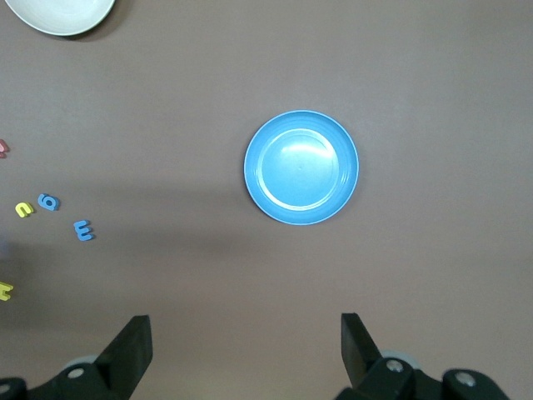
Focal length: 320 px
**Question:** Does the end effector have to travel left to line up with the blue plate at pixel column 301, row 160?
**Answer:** no

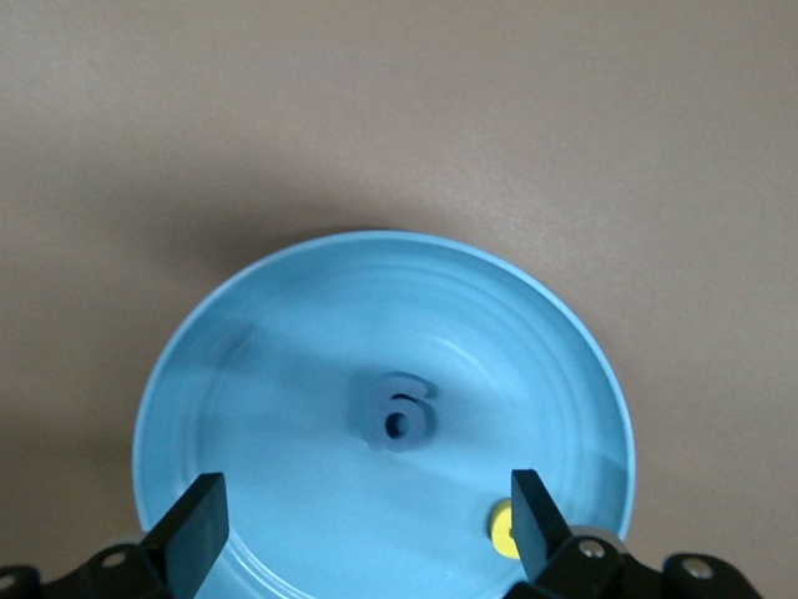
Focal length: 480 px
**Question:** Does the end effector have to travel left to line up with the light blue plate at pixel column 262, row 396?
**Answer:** yes

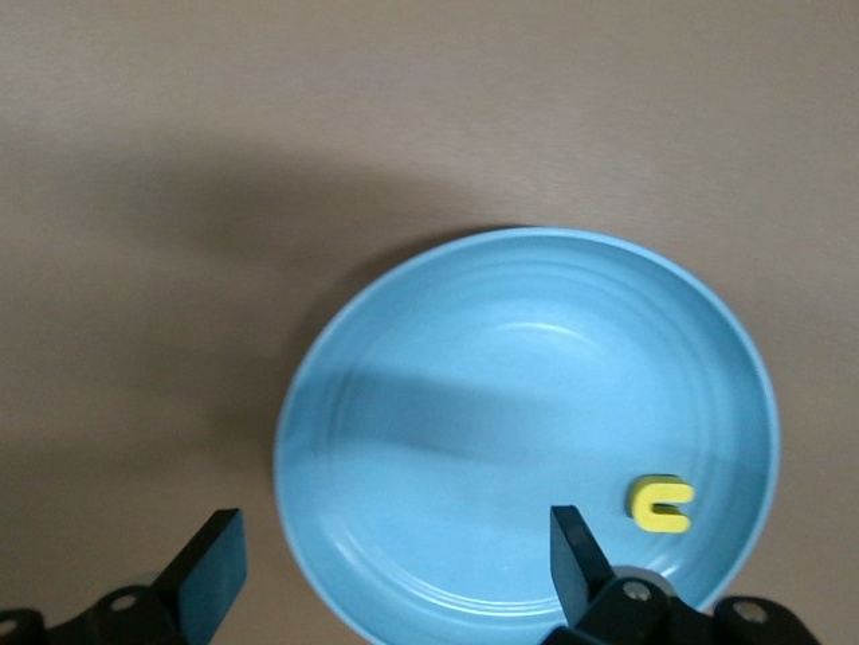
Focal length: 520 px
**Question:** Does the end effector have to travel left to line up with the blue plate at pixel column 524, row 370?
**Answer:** no

